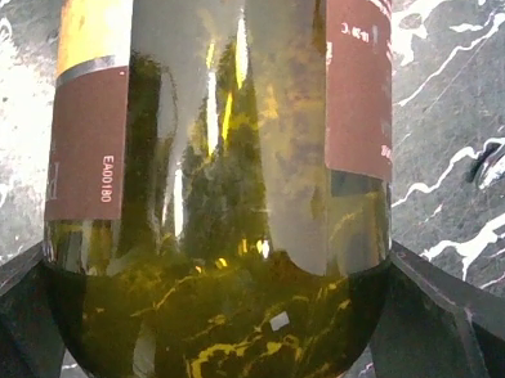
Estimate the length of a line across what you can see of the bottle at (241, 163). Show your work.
Actual size ≈ 6.7 cm
Endpoints: (49, 163), (390, 163)
Size in pixels = 390 - 49 = 341 px
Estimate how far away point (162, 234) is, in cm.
9.2
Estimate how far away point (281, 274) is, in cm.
9.3
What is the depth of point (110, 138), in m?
0.097
